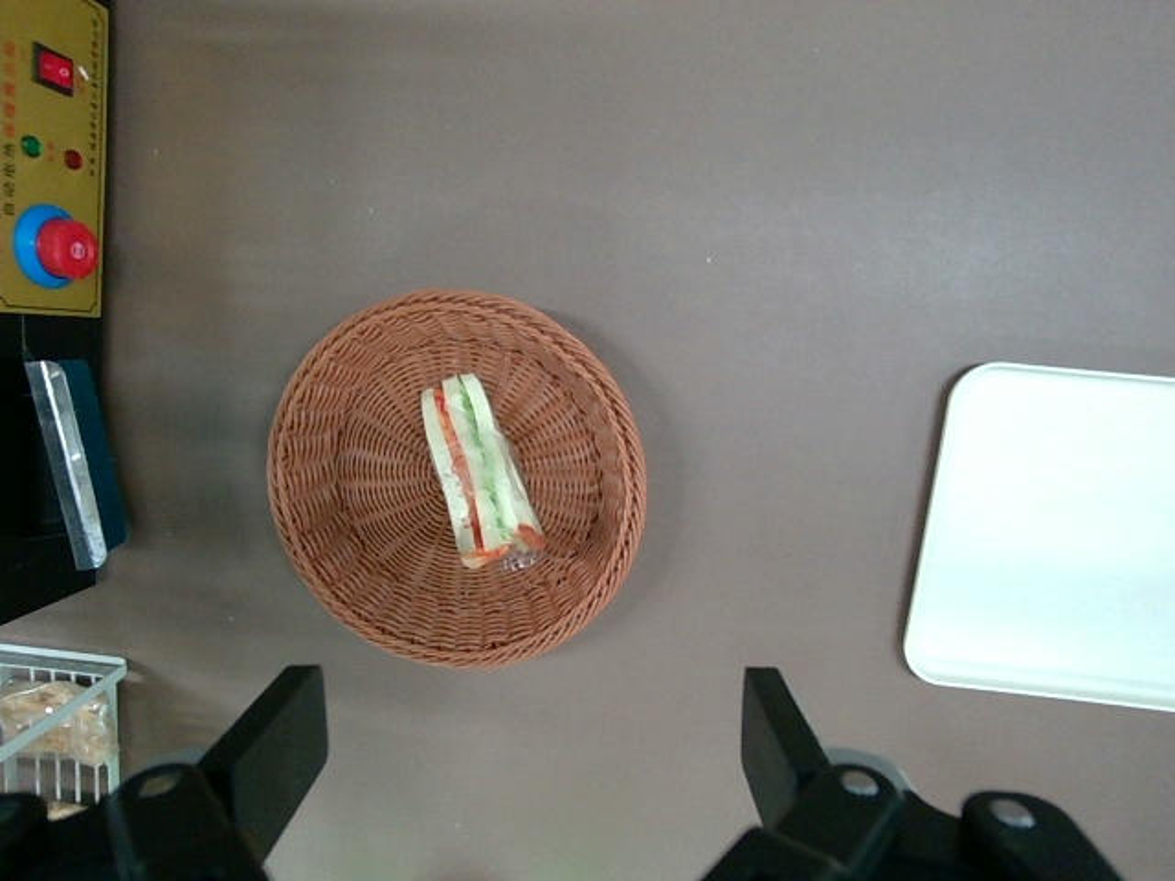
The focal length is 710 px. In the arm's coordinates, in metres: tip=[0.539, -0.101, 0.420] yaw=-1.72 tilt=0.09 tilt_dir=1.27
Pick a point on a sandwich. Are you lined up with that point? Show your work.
Sandwich: pixel (478, 472)
Going straight down, the gripper lands at: (618, 446)
Gap right in the image ~ -0.096 m
Gap up in the image ~ -0.013 m
Image right, in the arm's axes = (cos(yaw), sin(yaw)) = (cos(-1.72), sin(-1.72)) = (-0.149, -0.989)
Image up, in the arm's axes = (-sin(yaw), cos(yaw)) = (0.989, -0.149)
Move = gap right * image right + gap up * image up = -0.096 * (-0.149, -0.989) + (-0.013) * (0.989, -0.149) = (0.001, 0.097) m
New position = tip + move = (0.539, -0.101) + (0.001, 0.097) = (0.540, -0.004) m
Distance to move = sqrt(0.001**2 + 0.097**2) = 0.097 m
Lined up (within 0.02 m)? 0.097 >= 0.02, so no
